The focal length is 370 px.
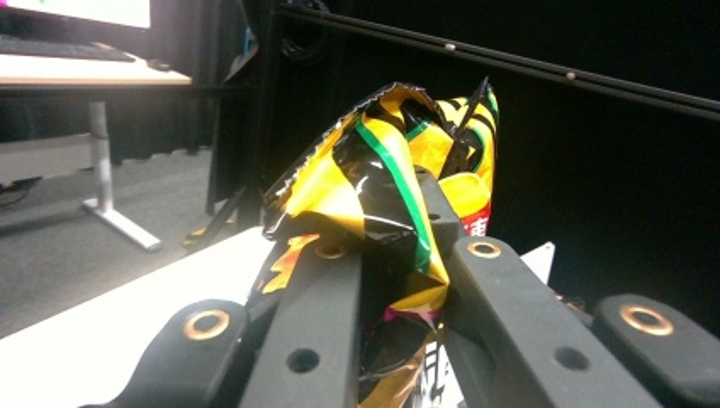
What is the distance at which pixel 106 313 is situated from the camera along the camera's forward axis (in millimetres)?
438

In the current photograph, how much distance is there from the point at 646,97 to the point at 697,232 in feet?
1.149

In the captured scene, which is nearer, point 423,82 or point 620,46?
point 620,46

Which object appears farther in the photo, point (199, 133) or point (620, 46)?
point (199, 133)

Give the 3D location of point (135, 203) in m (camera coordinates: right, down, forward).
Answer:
(-1.164, -0.007, 1.896)

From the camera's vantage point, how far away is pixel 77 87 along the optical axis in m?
0.977

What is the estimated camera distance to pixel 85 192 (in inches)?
73.91

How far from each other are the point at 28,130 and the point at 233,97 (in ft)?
3.641

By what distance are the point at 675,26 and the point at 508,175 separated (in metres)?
0.494

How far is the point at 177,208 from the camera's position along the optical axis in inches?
76.98

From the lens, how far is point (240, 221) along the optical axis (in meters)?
1.702

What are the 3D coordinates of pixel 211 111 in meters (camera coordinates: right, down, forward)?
(-1.046, -0.655, 2.587)

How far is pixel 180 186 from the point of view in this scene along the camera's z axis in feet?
7.153

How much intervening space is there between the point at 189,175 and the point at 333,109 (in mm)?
1376

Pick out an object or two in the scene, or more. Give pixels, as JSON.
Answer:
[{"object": "chip bag", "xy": [382, 170]}]

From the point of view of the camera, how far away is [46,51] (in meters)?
1.175

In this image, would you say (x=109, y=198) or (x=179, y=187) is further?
(x=179, y=187)

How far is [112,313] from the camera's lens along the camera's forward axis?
1.444 ft
